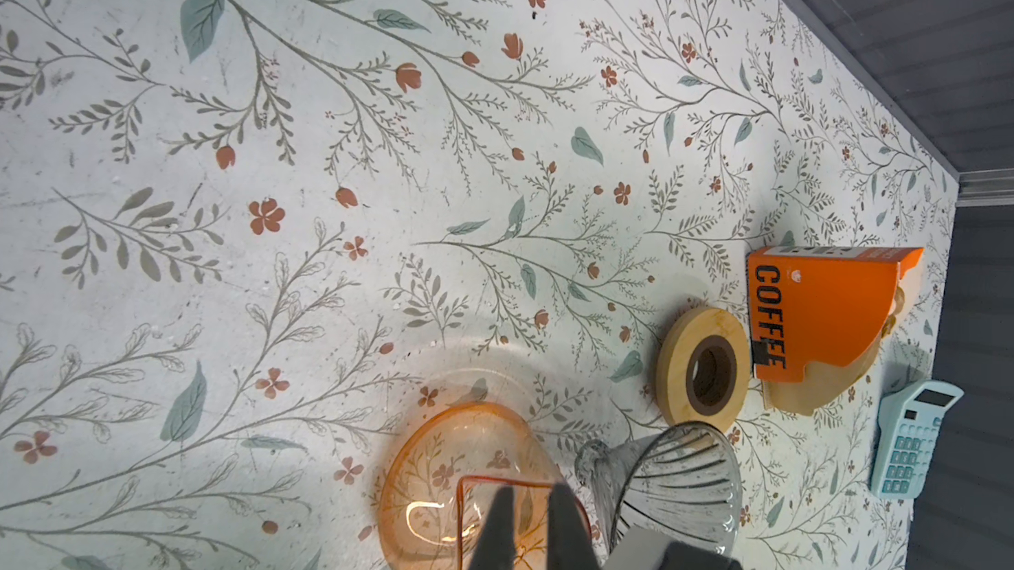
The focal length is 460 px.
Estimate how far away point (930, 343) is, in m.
0.637
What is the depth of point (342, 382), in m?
0.254
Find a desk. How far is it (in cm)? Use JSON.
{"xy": [156, 122], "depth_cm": 21.1}
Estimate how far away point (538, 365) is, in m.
0.318
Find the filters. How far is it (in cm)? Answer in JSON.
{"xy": [816, 390], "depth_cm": 39.7}
